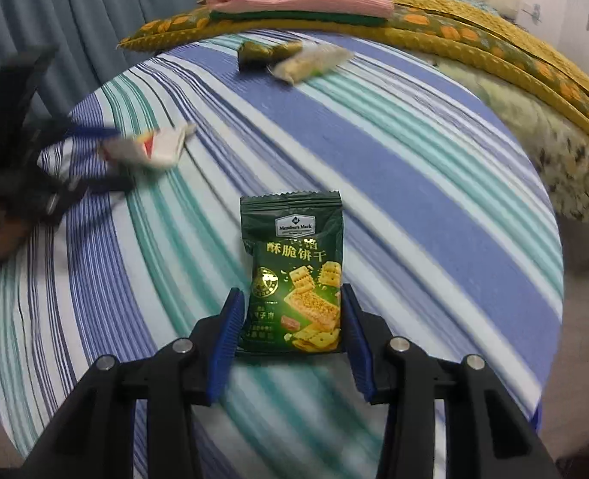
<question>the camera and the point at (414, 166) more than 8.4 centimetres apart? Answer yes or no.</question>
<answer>yes</answer>
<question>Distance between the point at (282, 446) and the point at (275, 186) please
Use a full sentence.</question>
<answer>The distance separating the point at (282, 446) and the point at (275, 186) is roughly 15.1 centimetres.</answer>
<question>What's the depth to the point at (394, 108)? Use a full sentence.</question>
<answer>The point at (394, 108) appears at a camera distance of 21.7 centimetres.</answer>
